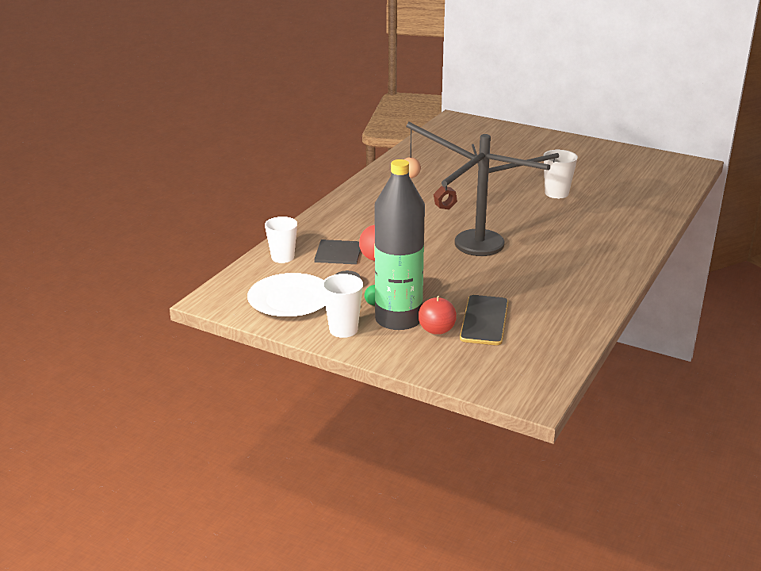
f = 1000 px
The bottle at pixel [399, 251] appears at a camera distance of 1.7 m.
The distance of pixel [327, 408] from the phone at pixel [484, 319] is about 0.9 m.
The distance from the camera to pixel [500, 553] is 2.2 m.
The depth at the cup at pixel [560, 174] is 2.1 m.
The camera sees the phone at pixel [484, 319] at a depth of 1.8 m.
Comparing pixel [327, 408] and the nut at pixel [449, 201], the smaller distance from the camera belongs to the nut at pixel [449, 201].
The range offset of pixel [28, 130] beyond pixel [264, 287] is 2.4 m.
The real-world distance between the nut at pixel [449, 201] and the cup at pixel [560, 174] is approximately 0.3 m.
